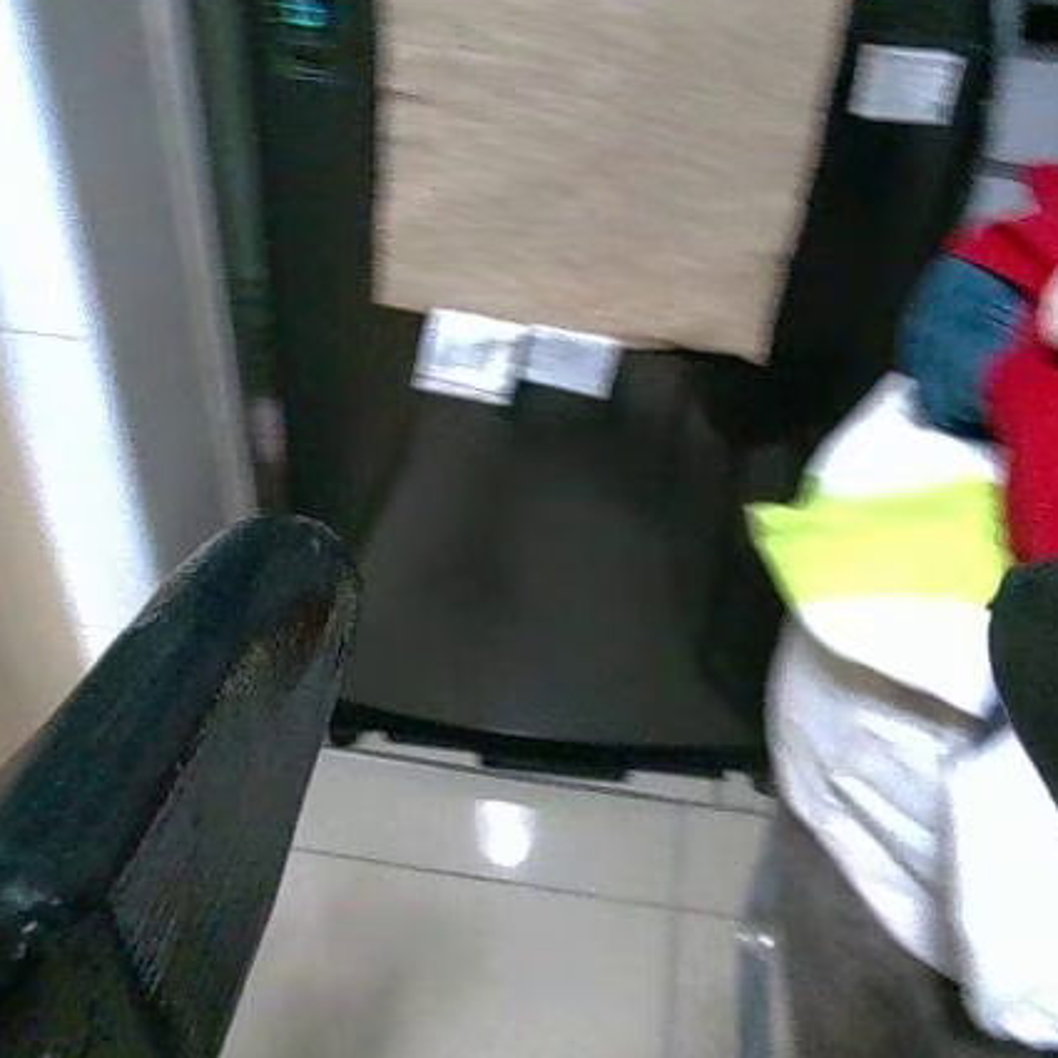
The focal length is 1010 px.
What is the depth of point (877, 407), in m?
0.465
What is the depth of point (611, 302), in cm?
73.7
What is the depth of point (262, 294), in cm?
81.6
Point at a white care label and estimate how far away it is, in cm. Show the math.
Position in the image: (907, 85)
Edge pixels: (854, 79), (958, 89)
Apparent span = √((958 − 854)² + (89 − 79)²) = 104 px
Real span ≈ 6.9 cm
Depth = focal length × real span ÷ apparent span = 1010 × 6.9 ÷ 104 = 67.0 cm
